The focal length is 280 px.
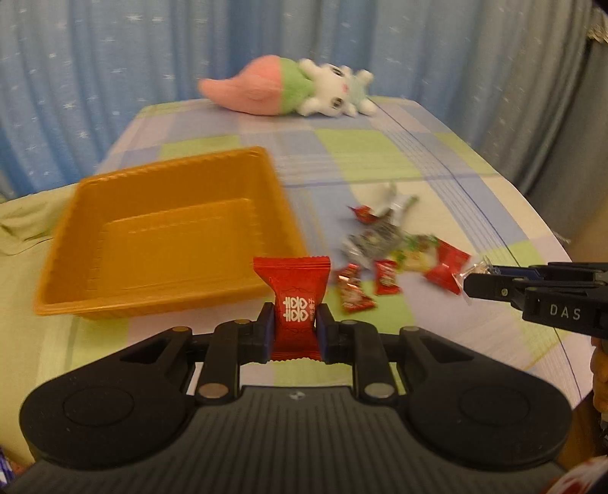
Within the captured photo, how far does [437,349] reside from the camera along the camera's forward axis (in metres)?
0.080

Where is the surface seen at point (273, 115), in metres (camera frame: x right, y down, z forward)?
(-0.053, -0.276, 0.582)

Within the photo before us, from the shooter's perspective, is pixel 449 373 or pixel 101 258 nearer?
pixel 449 373

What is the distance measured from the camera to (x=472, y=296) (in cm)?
18.4

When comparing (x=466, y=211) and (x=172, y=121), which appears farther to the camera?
(x=172, y=121)

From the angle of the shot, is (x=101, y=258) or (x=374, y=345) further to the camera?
(x=101, y=258)

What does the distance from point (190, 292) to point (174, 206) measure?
194mm

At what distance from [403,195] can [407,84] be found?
611 mm

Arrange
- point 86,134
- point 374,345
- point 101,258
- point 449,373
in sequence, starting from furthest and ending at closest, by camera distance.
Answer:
point 86,134
point 101,258
point 374,345
point 449,373

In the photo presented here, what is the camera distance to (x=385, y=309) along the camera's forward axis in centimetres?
28.5

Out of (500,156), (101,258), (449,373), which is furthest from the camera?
(500,156)

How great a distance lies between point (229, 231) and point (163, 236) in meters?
0.087

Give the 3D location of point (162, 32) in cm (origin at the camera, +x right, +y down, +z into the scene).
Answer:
(-35.5, -54.9, 53.3)

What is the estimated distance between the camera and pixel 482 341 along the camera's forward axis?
25.5 centimetres

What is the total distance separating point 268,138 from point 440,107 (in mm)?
794

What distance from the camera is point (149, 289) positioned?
0.280m

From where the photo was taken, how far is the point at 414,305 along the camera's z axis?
0.289 m

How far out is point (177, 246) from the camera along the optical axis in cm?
32.4

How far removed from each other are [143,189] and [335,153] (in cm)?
32.4

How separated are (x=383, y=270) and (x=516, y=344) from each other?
20.1 cm

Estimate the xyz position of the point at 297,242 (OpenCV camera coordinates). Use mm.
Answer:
(0, 1, 255)

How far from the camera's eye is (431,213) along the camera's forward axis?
396mm

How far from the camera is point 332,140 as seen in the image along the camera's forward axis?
51.9 centimetres
